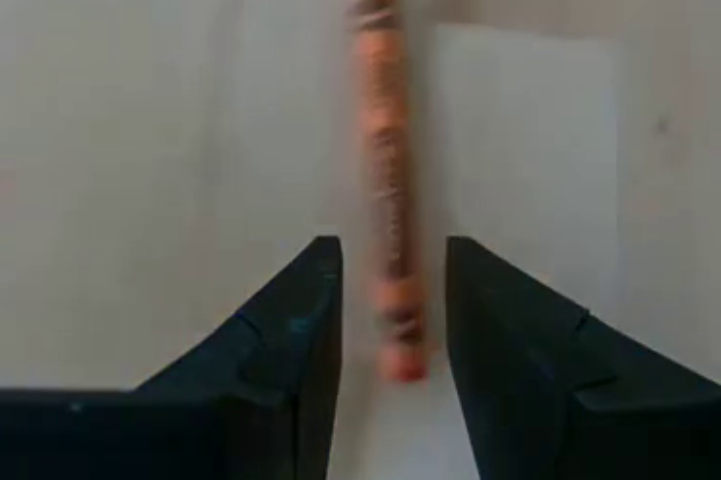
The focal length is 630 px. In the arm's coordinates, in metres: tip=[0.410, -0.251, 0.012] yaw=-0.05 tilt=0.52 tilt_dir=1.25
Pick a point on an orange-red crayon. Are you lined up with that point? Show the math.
Orange-red crayon: pixel (382, 138)
Where the gripper would land: (384, 267)
Error right in the image ~ 0.000 m
Error up in the image ~ 0.025 m
Image right, in the arm's axes = (cos(yaw), sin(yaw)) = (cos(-0.05), sin(-0.05)) = (0.999, -0.050)
Image up, in the arm's axes = (-sin(yaw), cos(yaw)) = (0.050, 0.999)
Move = error right * image right + error up * image up = 0.000 * (0.999, -0.050) + 0.025 * (0.050, 0.999) = (0.001, 0.025) m
Target = tip + move = (0.410, -0.251) + (0.001, 0.025) = (0.411, -0.226) m
Length of the move = sqrt(0.001**2 + 0.025**2) = 0.025 m
Lined up (within 0.02 m)? 0.025 >= 0.02, so no
